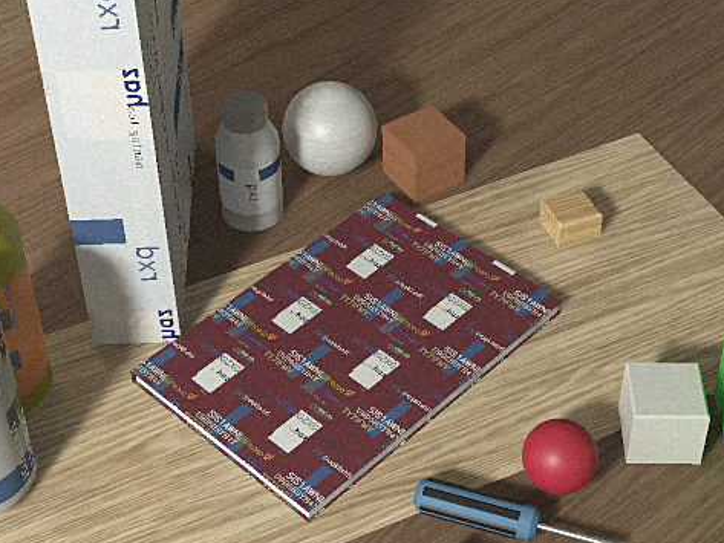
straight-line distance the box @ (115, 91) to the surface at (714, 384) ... 402 mm
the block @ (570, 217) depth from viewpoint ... 1012 mm
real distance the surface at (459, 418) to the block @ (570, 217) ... 177 mm
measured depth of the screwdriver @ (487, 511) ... 842 mm
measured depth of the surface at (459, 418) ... 915 mm
